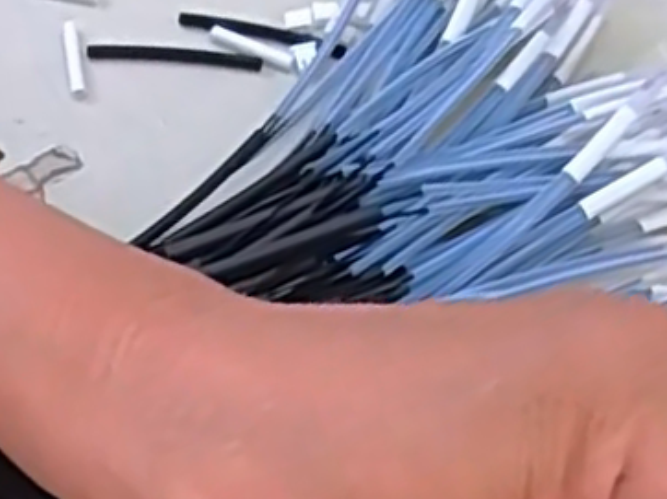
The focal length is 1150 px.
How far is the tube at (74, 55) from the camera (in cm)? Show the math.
Edge pixels: (71, 19), (79, 100)
Physical span ≈ 2.3 cm
Apparent span = √((79 - 71)² + (100 - 19)²) = 81 px
Distance = focal length · physical span / apparent span = 1150 · 2.3 / 81 = 32.7 cm
